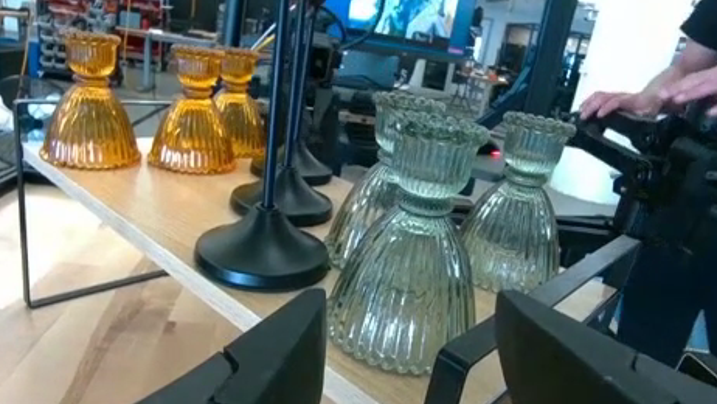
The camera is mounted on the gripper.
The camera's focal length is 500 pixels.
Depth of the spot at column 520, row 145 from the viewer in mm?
About 282mm.
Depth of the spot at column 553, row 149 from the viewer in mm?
About 278mm.
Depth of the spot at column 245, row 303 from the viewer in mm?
About 269mm.
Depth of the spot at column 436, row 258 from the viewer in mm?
About 225mm.
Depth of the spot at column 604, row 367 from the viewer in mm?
About 68mm.
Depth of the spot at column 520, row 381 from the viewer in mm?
About 90mm.
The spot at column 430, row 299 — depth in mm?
About 218mm.
